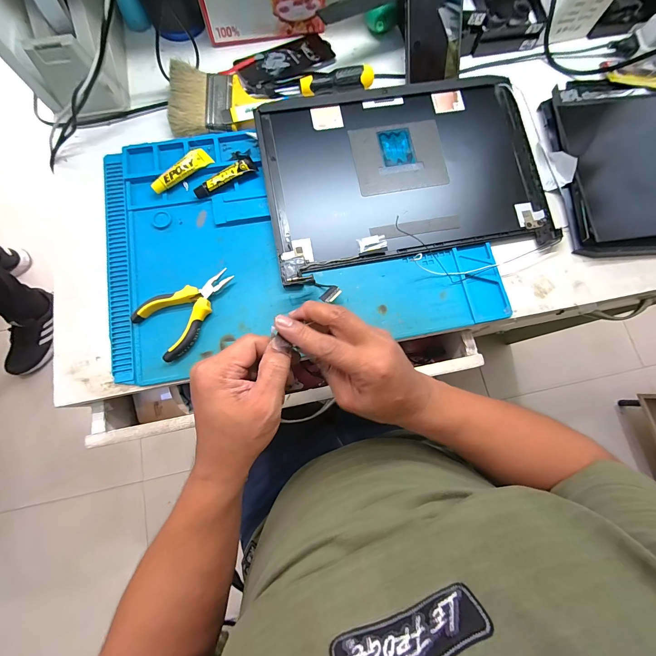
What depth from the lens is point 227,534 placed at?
0.914 ft

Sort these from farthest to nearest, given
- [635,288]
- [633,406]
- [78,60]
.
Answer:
[633,406], [635,288], [78,60]

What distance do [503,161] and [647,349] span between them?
1219mm

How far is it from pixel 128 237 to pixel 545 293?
0.533 m

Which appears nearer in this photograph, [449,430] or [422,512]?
[422,512]

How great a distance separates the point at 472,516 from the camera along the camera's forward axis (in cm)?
24.4

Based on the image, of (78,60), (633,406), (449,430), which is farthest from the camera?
(633,406)

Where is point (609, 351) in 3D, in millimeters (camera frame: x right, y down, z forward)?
(996, 83, 1070)

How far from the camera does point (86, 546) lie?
1100mm

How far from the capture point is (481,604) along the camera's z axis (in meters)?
0.188

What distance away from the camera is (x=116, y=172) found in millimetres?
395

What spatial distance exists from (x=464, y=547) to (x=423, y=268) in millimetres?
287

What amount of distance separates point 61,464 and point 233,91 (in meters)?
1.367

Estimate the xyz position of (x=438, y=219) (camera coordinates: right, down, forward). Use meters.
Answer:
(0.144, -0.141, 0.394)

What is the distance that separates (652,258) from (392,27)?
0.506 meters

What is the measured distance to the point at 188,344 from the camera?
0.347 meters

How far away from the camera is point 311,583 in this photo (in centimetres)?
23.2

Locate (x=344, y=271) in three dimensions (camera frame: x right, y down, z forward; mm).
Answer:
(20, -71, 380)

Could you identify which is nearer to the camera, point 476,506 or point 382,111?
point 476,506

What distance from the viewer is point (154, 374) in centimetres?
34.9

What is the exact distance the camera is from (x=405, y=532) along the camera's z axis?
250mm

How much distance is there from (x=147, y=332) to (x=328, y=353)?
238 millimetres

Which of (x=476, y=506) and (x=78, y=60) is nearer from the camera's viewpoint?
(x=476, y=506)
